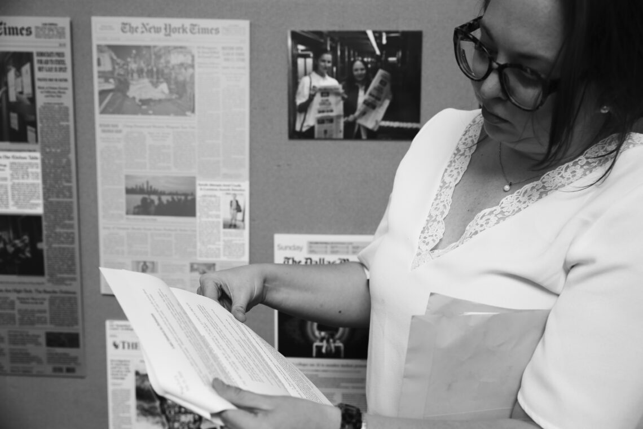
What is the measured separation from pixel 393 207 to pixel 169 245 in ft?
1.65

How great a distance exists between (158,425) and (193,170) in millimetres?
506

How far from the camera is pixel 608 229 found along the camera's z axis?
16.9 inches

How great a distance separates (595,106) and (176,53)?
68cm

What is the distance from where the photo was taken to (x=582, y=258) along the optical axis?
44 cm

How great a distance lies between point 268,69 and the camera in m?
0.90

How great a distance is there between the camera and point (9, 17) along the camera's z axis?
920 mm

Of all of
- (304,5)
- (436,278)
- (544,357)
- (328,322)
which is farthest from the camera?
(304,5)

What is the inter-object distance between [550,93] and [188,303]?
39 centimetres

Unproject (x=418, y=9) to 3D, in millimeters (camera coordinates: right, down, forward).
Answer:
(161, -339, 875)

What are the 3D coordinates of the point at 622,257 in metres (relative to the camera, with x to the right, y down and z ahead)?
(0.23, 0.03, 0.41)

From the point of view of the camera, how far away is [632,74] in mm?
430

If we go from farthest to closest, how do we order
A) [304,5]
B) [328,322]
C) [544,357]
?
[304,5] → [328,322] → [544,357]

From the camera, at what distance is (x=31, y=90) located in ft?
3.05

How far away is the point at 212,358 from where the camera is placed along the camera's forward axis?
434mm

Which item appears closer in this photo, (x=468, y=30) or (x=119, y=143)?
(x=468, y=30)

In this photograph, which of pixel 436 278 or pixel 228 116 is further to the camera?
pixel 228 116

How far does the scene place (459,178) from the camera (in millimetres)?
603

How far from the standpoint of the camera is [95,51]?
35.8 inches

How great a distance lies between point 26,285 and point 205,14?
601mm

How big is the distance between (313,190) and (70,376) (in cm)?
60

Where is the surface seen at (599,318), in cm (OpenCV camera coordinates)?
(22, 8, 41)

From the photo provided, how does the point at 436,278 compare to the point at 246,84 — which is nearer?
the point at 436,278
